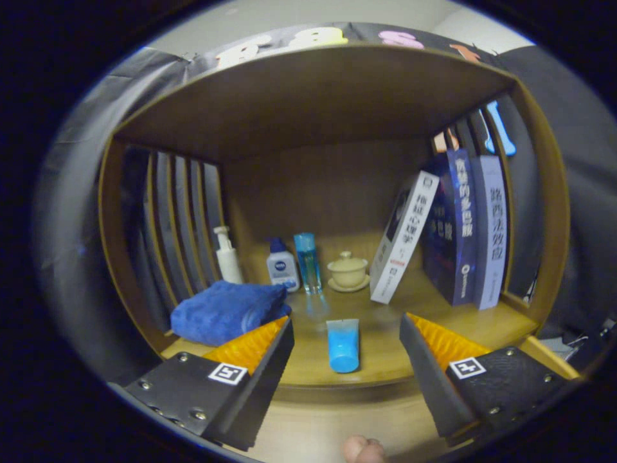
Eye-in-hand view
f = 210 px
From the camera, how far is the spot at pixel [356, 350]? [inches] 7.3 inches
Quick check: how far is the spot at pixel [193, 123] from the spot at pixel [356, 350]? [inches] 16.0 inches
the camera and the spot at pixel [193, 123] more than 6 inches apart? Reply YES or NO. YES
